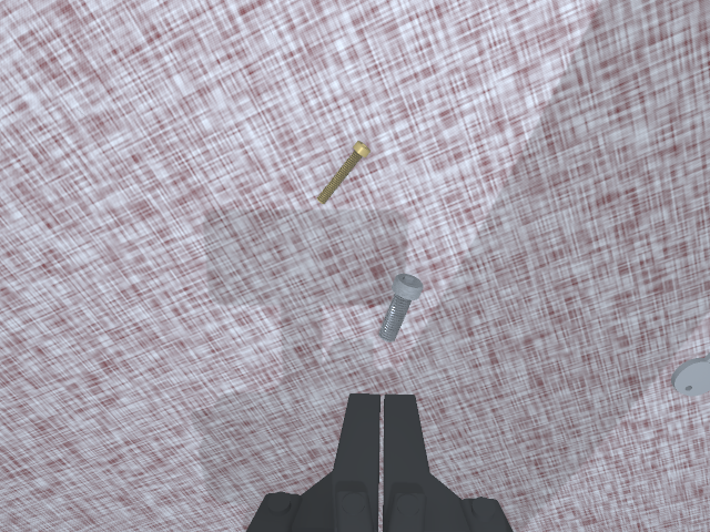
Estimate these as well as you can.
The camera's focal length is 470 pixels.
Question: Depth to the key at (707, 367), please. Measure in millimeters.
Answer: Maybe 266 mm.

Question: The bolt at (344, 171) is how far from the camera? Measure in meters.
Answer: About 0.219 m.

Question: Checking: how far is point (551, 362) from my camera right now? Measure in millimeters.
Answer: Depth: 273 mm.

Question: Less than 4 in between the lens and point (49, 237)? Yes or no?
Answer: No.

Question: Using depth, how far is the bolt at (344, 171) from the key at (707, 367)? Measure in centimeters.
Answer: Approximately 23.9 cm.

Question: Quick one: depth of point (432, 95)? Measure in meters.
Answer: It's roughly 0.207 m from the lens.

